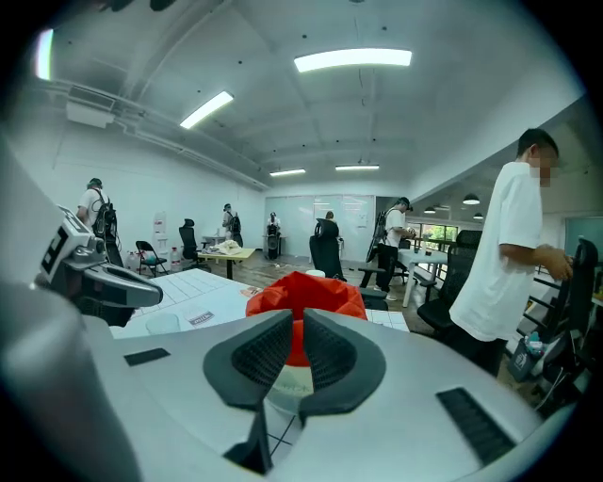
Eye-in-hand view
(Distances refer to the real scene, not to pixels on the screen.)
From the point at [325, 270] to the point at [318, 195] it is 4.34 m.
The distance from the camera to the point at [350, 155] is 4.15 m.
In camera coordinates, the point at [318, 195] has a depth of 4.93 m.
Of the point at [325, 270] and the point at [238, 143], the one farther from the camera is the point at [238, 143].
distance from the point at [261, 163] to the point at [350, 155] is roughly 3.22 m
